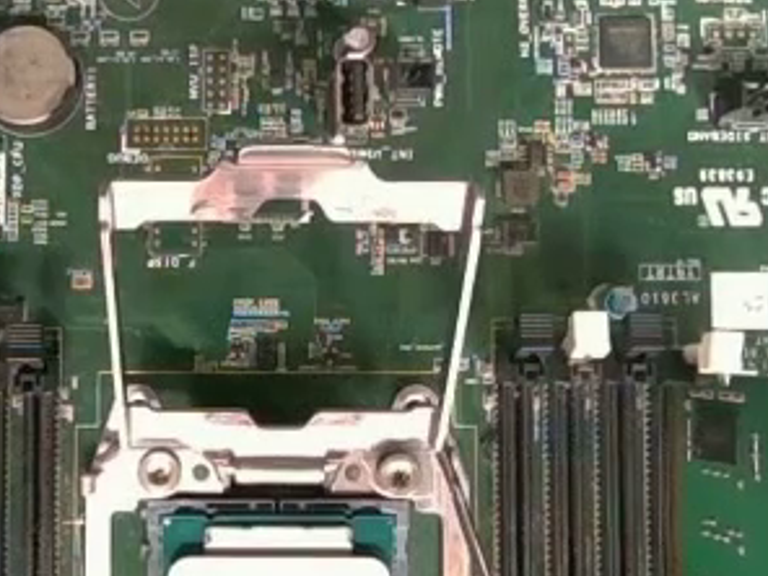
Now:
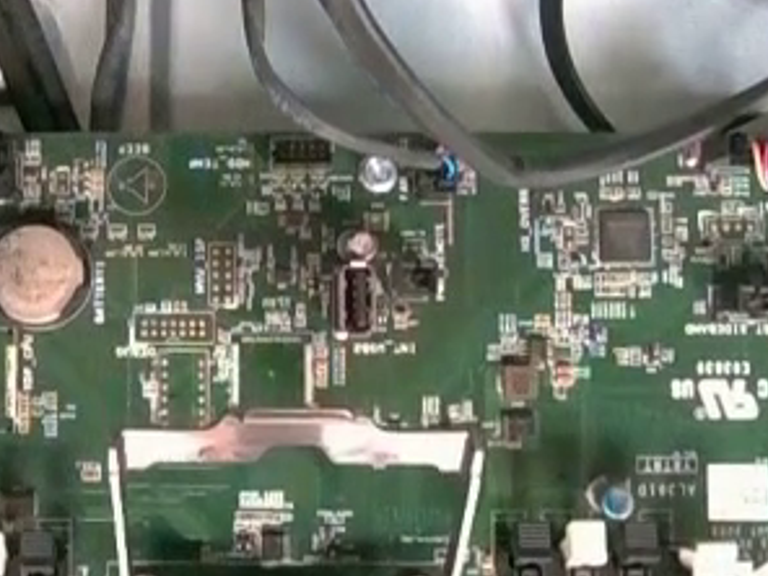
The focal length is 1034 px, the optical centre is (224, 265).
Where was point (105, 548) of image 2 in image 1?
[95, 355]
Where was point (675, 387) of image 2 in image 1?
[678, 195]
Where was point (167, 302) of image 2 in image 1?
[160, 108]
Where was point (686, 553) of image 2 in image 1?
[690, 348]
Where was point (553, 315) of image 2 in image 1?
[553, 121]
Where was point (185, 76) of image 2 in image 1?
out of view
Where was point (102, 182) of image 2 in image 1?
out of view
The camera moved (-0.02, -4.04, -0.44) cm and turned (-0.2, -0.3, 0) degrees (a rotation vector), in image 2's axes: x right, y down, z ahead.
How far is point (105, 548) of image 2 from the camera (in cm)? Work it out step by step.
In image 1: (95, 355)
Lens distortion: small
With the camera's turn undone = (95, 355) rotated by (0.2, 0.3, 0) degrees = (101, 351)
Parallax in y = 351 − 548 = -197 px
Pixels from centre = 351 − 265 = 86 px
Depth = (focal length × move down − pixels from centre × move ahead) ÷ parallax = (1034 × (-4.04) − 86 × (-0.44)) ÷ (-197) = (-4177.36 − (-37.84)) ÷ (-197) = -4139.52 ÷ (-197) = 21.0 cm
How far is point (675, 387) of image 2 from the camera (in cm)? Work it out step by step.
In image 1: (678, 195)
Lens distortion: small
With the camera's turn undone = (678, 195) rotated by (0.2, 0.3, 0) degrees = (685, 191)
Parallax in y = 191 − 387 = -196 px
Pixels from centre = 191 − 265 = -74 px
Depth = (focal length × move down − pixels from centre × move ahead) ÷ parallax = (1034 × (-4.04) − (-74) × (-0.44)) ÷ (-196) = (-4177.36 − 32.56) ÷ (-196) = -4209.92 ÷ (-196) = 21.5 cm
